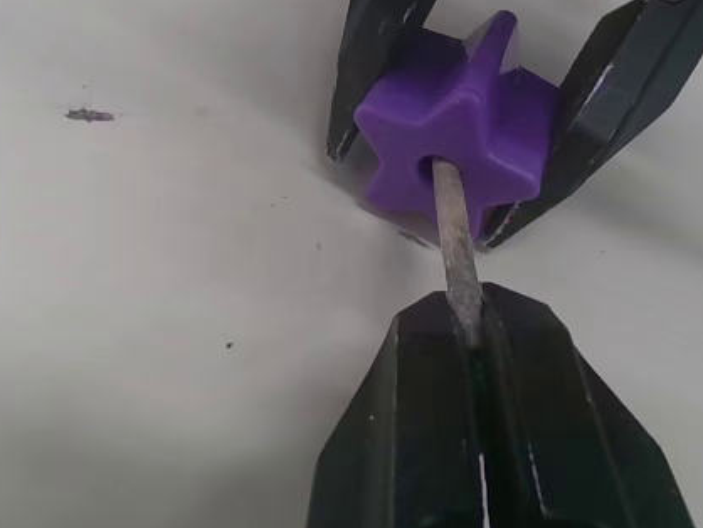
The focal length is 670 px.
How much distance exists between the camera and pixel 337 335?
0.117 meters

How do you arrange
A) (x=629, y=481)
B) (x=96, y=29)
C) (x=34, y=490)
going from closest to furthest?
(x=629, y=481) → (x=34, y=490) → (x=96, y=29)

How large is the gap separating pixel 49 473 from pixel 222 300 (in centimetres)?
3.6

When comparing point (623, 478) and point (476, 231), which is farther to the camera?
point (476, 231)

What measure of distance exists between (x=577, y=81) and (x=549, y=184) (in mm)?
20

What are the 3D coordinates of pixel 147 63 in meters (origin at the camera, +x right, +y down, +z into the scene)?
(-0.040, -0.040, 0.133)

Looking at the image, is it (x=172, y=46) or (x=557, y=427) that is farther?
(x=172, y=46)

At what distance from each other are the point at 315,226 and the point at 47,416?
0.178 feet

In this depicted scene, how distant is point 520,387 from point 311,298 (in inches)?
2.29

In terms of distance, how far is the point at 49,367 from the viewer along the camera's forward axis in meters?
0.103

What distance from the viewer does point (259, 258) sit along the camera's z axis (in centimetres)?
12.0

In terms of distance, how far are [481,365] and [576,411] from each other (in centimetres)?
1.5

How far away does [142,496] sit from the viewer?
0.097m

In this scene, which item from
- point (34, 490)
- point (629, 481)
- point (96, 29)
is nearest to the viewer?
point (629, 481)

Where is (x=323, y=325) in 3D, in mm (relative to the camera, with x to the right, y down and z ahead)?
(-5, 11, 117)

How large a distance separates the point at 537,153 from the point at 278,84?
0.187 ft

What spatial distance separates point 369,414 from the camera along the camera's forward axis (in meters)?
0.069

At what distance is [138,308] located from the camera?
11.0 centimetres

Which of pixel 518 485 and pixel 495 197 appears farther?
pixel 495 197

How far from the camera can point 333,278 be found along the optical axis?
0.122 m

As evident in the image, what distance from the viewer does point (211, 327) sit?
0.365 ft

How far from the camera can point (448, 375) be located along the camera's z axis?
0.069 m

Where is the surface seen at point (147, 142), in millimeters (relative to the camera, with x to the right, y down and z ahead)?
(-38, -23, 125)
